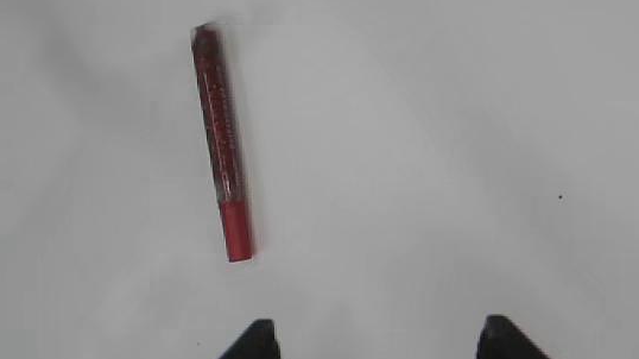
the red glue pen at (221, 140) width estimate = 0.6 in.
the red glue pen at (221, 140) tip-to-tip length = 5.1 in.
